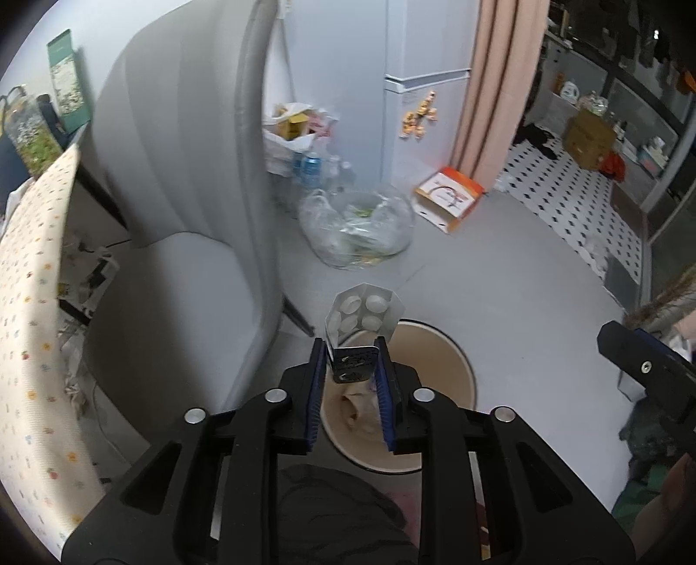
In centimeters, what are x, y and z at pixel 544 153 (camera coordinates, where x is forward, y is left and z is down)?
(141.8, -144.9, -92.0)

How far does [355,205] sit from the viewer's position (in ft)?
2.837

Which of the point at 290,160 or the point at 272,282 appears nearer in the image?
the point at 272,282

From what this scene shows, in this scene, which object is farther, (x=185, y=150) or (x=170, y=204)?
(x=170, y=204)

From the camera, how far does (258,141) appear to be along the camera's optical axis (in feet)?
0.707

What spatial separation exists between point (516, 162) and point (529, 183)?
8.24 inches

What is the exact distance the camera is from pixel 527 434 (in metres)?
0.052

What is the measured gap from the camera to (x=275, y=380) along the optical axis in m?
0.768

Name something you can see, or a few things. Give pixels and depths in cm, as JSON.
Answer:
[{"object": "silver blister pack", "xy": [363, 311], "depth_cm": 12.0}, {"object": "grey chair", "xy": [187, 209], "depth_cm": 45.2}, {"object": "waste bin", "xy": [468, 370], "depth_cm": 36.9}]

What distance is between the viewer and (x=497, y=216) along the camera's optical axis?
42.34 inches

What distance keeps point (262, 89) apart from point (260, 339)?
1.124 ft

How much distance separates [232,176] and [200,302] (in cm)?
27.8

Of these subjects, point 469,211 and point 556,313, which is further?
point 469,211

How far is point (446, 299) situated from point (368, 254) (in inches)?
12.31

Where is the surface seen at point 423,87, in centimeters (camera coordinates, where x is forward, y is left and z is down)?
(62.1, -22.4, -56.5)

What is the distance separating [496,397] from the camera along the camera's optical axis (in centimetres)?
70.3

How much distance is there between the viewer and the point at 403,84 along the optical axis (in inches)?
22.45

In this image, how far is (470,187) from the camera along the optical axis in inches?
40.08
